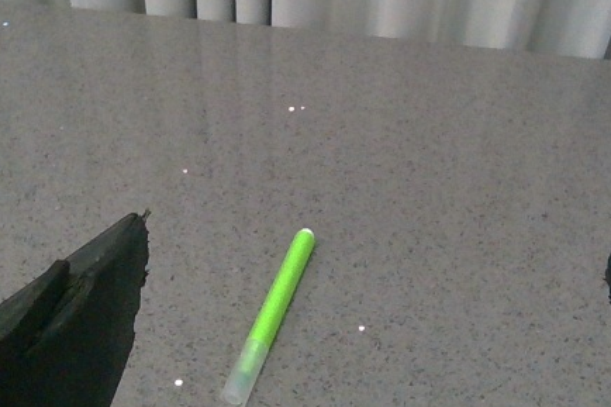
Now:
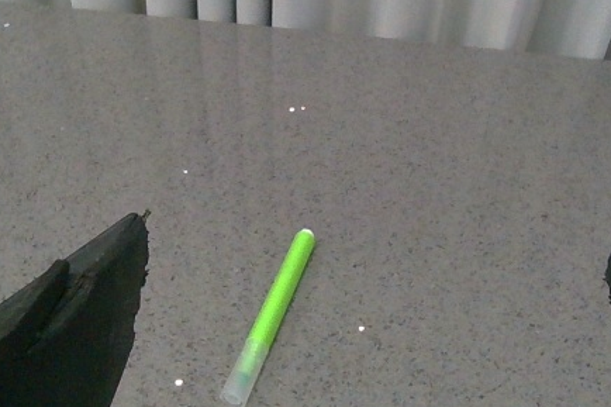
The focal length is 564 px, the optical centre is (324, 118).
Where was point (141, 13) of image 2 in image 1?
[140, 12]
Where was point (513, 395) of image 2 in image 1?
[513, 394]
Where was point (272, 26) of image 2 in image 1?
[271, 25]
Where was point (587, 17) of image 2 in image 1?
[587, 16]
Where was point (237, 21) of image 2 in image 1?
[236, 21]
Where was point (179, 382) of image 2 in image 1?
[179, 382]
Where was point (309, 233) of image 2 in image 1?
[309, 232]
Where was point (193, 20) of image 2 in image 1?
[192, 19]
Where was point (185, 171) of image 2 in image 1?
[184, 170]
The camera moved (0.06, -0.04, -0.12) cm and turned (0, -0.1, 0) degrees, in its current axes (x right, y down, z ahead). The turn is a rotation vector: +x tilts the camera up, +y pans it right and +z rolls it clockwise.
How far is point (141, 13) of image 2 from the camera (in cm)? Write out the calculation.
Match in image 1: (140, 12)
Lens distortion: small
Without the rotation = (140, 12) rotated by (0, 0.1, 0) degrees = (141, 12)
Parallax in y = 12 - 13 = -1 px, too small to triangulate
Estimated depth ≈ 77.7 cm
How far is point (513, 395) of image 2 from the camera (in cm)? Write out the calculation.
Match in image 1: (513, 394)
Lens distortion: small
Without the rotation = (513, 394) rotated by (0, 0.1, 0) degrees = (514, 394)
Parallax in x = 514 - 513 = 1 px, too small to triangulate
Estimated depth ≈ 31.8 cm
